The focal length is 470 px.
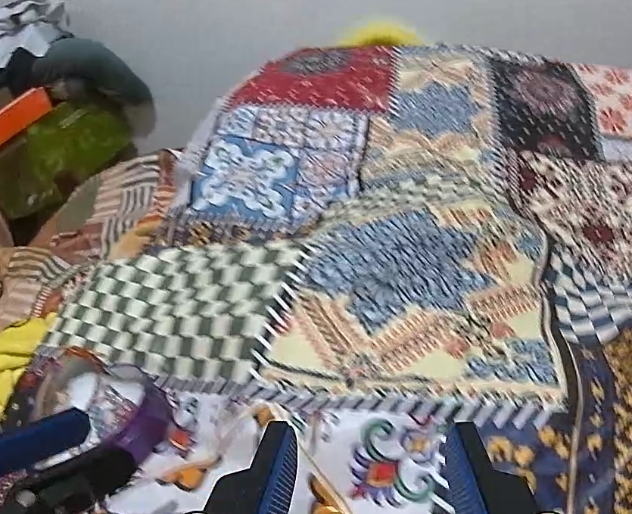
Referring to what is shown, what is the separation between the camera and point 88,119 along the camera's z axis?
1.494 m

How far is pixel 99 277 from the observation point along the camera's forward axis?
0.390m

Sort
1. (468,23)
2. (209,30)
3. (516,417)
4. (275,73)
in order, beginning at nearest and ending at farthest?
(516,417), (275,73), (468,23), (209,30)

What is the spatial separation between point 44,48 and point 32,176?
437mm

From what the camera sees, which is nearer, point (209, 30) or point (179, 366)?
point (179, 366)

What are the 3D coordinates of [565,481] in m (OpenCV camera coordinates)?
(0.116, 0.103, 0.178)

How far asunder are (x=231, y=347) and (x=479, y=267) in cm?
18.7

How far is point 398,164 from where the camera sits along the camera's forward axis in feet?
1.758

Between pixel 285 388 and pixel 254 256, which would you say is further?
pixel 254 256

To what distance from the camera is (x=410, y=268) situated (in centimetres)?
31.1

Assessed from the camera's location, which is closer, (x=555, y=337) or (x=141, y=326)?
(x=555, y=337)

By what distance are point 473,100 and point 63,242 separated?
0.904 meters

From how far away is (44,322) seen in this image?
1.680 ft

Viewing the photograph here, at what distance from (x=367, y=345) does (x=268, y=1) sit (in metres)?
1.357

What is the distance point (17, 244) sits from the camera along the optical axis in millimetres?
1662

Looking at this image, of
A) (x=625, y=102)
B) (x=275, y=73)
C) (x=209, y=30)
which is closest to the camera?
(x=625, y=102)

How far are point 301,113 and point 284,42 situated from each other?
2.976 feet

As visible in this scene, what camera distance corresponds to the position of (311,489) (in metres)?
0.217

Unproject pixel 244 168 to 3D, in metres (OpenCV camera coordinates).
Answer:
(-0.090, -0.112, 0.579)

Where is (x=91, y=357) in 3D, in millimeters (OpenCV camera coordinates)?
(-159, 65, 298)

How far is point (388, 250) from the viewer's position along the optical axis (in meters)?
0.315

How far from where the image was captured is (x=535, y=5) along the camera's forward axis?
1.095m

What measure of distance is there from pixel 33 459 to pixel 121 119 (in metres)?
1.741
